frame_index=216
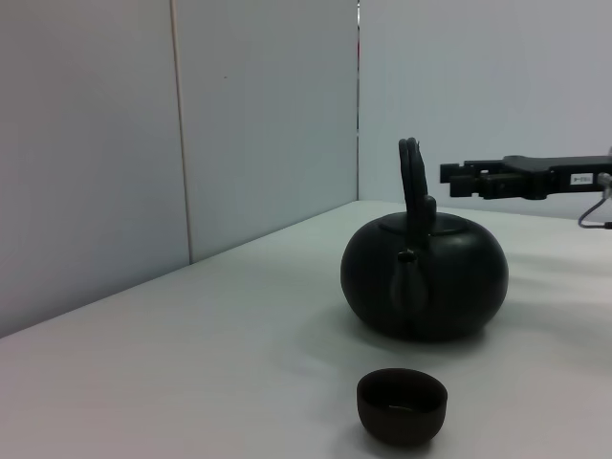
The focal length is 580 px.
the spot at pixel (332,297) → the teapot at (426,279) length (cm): 15
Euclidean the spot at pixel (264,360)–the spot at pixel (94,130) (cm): 28
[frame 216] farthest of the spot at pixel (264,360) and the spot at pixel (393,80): spot at pixel (393,80)
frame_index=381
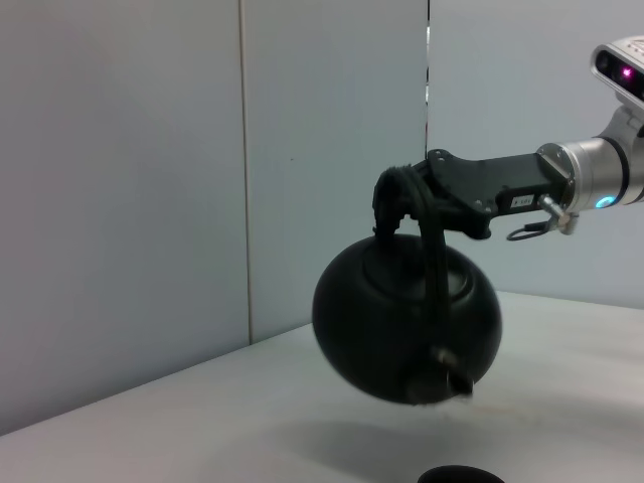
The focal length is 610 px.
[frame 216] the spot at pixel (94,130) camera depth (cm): 55
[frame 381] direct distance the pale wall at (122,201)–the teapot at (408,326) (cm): 32
